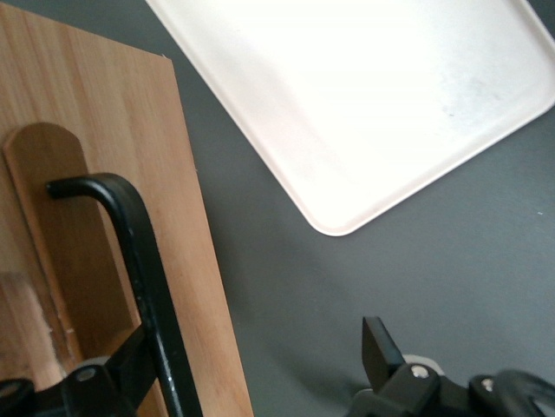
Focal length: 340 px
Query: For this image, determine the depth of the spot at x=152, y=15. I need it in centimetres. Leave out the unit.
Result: 37.8
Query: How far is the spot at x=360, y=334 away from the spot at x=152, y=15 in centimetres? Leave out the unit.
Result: 44.6
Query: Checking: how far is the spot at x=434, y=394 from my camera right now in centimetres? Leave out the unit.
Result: 8.7
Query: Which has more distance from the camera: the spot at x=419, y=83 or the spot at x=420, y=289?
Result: spot at x=420, y=289
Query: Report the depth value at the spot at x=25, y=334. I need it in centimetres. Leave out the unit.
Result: 11.9
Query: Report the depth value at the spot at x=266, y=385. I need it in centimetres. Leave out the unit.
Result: 46.6
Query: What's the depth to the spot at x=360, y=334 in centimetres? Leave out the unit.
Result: 40.4
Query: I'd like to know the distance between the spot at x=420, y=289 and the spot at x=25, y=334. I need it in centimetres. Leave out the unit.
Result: 35.3
